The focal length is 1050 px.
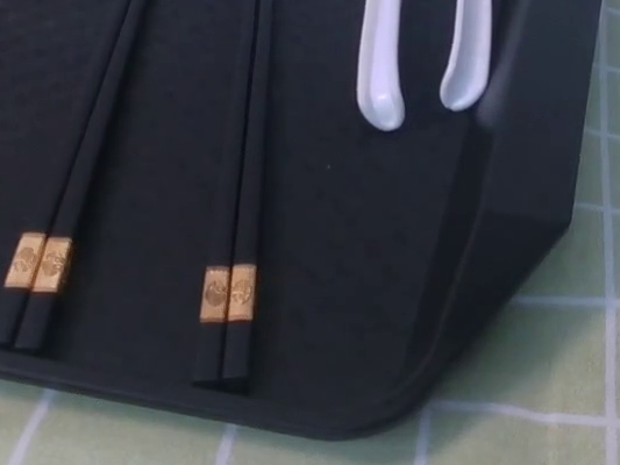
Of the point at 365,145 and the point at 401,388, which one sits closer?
the point at 401,388

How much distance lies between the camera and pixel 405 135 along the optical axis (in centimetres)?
35.8

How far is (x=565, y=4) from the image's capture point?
0.36 metres

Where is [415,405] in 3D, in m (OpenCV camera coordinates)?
(0.027, 0.044, 0.272)

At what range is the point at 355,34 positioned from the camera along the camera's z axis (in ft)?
1.32

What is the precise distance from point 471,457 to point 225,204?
4.52 inches

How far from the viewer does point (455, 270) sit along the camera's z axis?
295mm

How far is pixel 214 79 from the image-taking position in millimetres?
383

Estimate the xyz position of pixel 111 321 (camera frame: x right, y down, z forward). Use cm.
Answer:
(-5.5, 2.5, 30.7)

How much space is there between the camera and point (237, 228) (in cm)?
32.7

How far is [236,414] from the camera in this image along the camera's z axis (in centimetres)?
27.6

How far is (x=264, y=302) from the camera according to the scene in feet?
1.02

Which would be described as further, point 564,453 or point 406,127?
point 406,127

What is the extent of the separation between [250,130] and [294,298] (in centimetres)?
7.4

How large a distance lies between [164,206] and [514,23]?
0.441ft

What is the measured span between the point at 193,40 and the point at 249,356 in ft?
0.50

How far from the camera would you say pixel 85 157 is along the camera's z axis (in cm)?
35.0

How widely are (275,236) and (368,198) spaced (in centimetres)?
3.3

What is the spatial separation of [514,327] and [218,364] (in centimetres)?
8.4

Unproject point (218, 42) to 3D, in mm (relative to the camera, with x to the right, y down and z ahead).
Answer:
(-34, -71, 399)

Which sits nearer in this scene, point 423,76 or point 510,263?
point 510,263
